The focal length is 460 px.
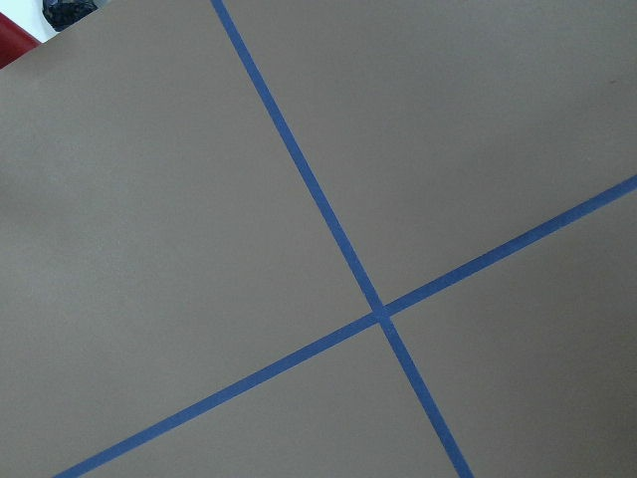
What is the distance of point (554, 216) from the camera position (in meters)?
0.374

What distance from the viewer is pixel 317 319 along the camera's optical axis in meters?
0.393

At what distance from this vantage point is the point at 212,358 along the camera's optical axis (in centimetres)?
40.2

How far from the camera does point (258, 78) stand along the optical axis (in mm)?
430

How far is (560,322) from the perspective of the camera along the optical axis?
0.363 metres

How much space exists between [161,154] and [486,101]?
0.969 feet

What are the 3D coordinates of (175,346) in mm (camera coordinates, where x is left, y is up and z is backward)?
(127, -92, -409)

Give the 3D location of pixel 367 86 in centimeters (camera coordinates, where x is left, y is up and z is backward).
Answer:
(-4.3, 13.9, -41.2)

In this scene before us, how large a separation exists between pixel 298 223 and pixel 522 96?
8.59 inches

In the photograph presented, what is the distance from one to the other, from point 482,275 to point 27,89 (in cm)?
47.6

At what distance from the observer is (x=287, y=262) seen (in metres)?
0.403

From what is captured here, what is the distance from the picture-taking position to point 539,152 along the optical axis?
1.253 feet

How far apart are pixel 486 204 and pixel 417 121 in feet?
0.302

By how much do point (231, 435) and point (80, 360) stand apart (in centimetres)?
15.7

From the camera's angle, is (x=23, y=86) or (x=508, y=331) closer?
(x=508, y=331)

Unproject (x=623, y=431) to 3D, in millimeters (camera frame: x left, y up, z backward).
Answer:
(-230, -143, -347)

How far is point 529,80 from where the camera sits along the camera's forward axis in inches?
15.39

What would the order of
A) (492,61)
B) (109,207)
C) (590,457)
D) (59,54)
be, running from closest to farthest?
(590,457) < (492,61) < (109,207) < (59,54)

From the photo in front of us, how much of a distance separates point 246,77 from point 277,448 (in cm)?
33.0

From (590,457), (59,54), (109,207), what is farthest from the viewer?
(59,54)

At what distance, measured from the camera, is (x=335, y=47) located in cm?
42.2

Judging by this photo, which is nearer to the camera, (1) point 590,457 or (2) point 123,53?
(1) point 590,457
